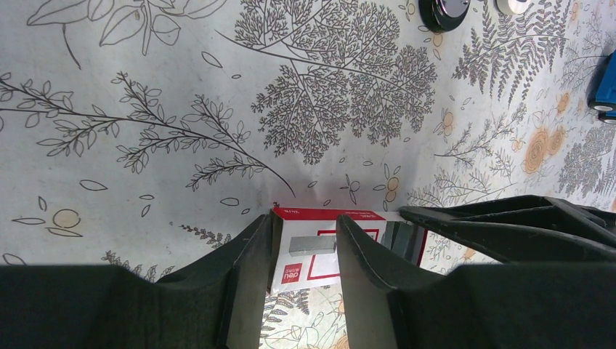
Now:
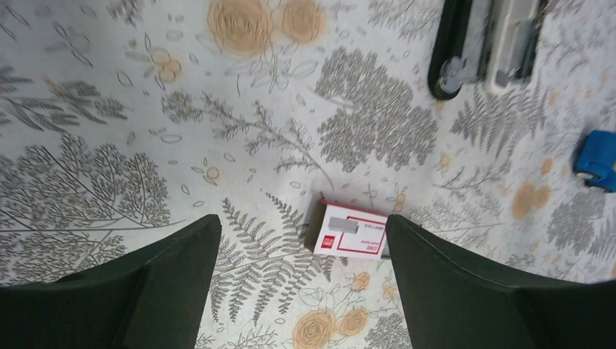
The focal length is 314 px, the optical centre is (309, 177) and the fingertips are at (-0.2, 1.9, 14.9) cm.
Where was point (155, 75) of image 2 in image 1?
out of view
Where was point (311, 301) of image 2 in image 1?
[285, 345]
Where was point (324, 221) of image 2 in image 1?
[281, 246]
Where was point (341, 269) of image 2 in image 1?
[321, 294]
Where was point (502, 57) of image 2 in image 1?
out of view
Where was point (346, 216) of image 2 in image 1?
[315, 231]
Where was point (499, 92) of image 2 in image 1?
[516, 10]
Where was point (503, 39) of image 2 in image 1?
out of view
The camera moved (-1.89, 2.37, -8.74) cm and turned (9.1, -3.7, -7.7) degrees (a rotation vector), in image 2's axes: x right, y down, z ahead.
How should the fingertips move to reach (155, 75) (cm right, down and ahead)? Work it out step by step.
Match in image 1: out of view, so can't triangulate
Estimated depth ~ 17.3 cm
Right of the camera = (x - centre x) * depth / focal length = (155 - 309) * 17.3 / 314 = -8.5 cm
Down from the camera = (y - centre y) * depth / focal length = (75 - 177) * 17.3 / 314 = -5.6 cm
Offset = (right, down, depth) - fingertips = (-8.5, -5.6, 17.3) - (-0.2, 1.9, 14.9) = (-8.3, -7.5, 2.4) cm
Would closing now pinch that exact spot? no
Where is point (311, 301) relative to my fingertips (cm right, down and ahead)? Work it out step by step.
Match in image 1: (285, 345)
Lens distortion: small
Corrected for the turn = (285, 345) rotated by (-9.1, 3.7, 7.7) degrees = (276, 410)
Disparity in y = 410 - 301 = 109 px
Pixels from centre = 410 - 177 = 233 px
Depth = (focal length * move down - pixels from centre * move ahead) / disparity = (314 * 2.37 - 233 * (-8.74)) / 109 = (744.18 - (-2036.42)) / 109 = 2780.6 / 109 = 25.5 cm
Right of the camera = (x - centre x) * depth / focal length = (311 - 309) * 25.5 / 314 = 0.2 cm
Down from the camera = (y - centre y) * depth / focal length = (301 - 177) * 25.5 / 314 = 10.1 cm
Offset = (right, down, depth) - fingertips = (0.2, 10.1, 25.5) - (-0.2, 1.9, 14.9) = (0.4, 8.2, 10.6) cm
Would closing now pinch that exact spot? no
